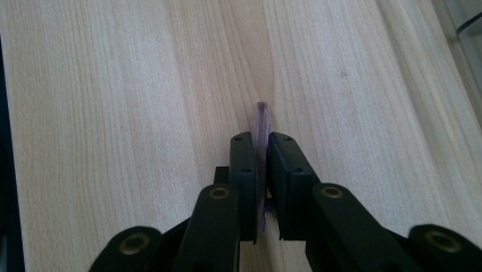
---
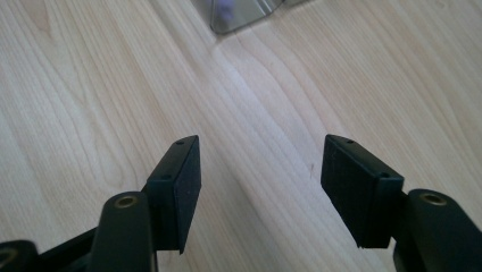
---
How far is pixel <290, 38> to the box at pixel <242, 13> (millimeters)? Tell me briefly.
40 millimetres or so.
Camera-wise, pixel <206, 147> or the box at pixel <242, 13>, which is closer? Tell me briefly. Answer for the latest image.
pixel <206, 147>
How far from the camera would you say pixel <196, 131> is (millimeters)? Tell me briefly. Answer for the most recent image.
154 millimetres.
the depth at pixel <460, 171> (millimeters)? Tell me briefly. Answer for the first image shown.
It's about 110 millimetres away.
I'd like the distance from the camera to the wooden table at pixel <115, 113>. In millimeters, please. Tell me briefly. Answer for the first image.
Roughly 114 millimetres.
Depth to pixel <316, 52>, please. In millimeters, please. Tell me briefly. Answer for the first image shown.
Depth: 118 millimetres.
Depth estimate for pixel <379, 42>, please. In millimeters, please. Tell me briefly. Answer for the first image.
Around 119 millimetres.
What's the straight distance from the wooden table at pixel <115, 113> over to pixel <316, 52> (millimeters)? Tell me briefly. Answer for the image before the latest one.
roughly 99 millimetres
